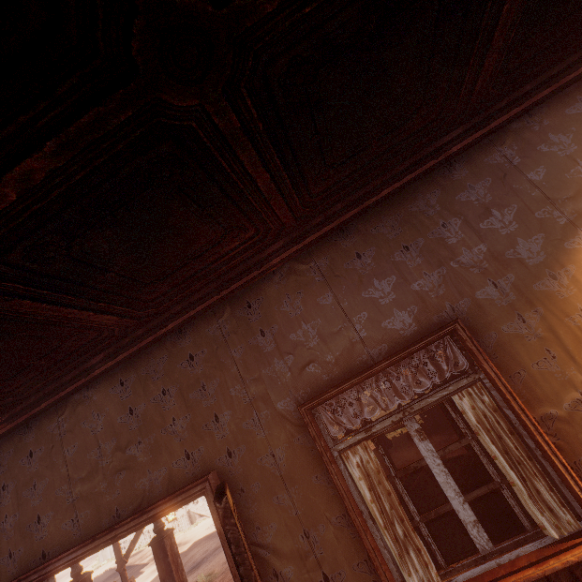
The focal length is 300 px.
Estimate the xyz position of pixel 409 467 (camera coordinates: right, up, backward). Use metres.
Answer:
(0.96, -1.42, -2.43)

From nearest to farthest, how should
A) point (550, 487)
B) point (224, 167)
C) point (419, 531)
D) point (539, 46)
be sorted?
1. point (224, 167)
2. point (550, 487)
3. point (539, 46)
4. point (419, 531)

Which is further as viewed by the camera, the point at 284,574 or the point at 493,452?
the point at 284,574

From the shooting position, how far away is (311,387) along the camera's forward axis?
9.03ft

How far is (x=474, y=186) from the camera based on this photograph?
2.76m

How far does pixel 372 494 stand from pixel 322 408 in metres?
0.74

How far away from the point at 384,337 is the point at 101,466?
3186 millimetres

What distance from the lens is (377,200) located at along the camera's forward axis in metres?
2.90

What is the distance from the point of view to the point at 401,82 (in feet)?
6.62

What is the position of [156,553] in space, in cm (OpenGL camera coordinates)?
(-238, -466, -536)

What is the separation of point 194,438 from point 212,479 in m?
0.42

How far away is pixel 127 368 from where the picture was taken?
333cm

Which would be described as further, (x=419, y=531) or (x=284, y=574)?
(x=419, y=531)

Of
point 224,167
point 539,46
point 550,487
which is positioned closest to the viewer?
point 224,167

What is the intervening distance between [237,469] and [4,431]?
2.91m

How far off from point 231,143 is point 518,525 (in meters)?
3.53

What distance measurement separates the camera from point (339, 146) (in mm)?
2282

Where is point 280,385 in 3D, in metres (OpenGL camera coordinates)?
(-0.10, -0.89, -2.83)

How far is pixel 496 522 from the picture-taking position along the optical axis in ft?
8.08

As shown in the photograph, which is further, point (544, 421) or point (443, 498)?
point (443, 498)

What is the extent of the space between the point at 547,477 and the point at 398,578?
1.32 metres

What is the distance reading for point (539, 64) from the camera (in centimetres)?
257

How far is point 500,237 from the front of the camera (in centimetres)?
261
